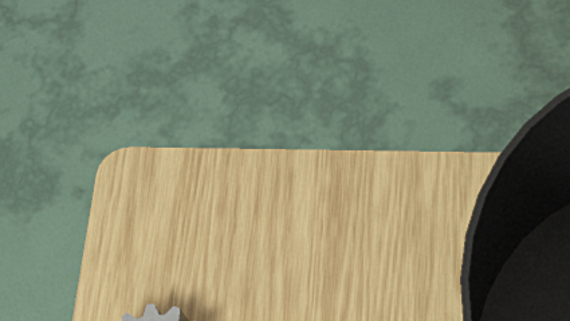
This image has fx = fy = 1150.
The surface at [488, 136] lies at roughly 0.566 metres from the camera.
Ranking the surface at [248, 153] and the surface at [502, 155] by depth, the farther comes out as the surface at [248, 153].
The direct distance between the surface at [488, 136] and the surface at [248, 153] works out to 0.120 metres.
The segment joining the surface at [46, 109] and the surface at [266, 130] has a length of 0.117 metres.
The surface at [224, 220] appears at a camera distance of 0.566 metres.
From the viewpoint of this photo, the surface at [61, 160] is 0.594 metres away.
The distance between the lens and the surface at [46, 109] is 0.609 metres.
